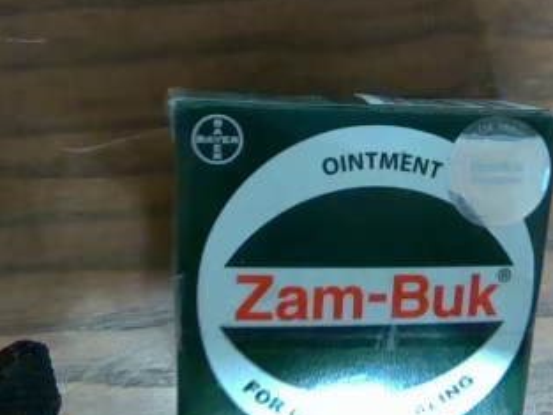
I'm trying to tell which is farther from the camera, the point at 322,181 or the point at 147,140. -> The point at 147,140
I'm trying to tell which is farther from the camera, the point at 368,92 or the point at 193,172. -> The point at 368,92
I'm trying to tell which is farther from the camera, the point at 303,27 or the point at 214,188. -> The point at 303,27
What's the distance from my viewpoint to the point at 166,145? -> 11.3 centimeters
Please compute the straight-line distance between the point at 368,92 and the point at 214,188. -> 4.2 centimeters
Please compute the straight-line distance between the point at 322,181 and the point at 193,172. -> 1.9 centimeters
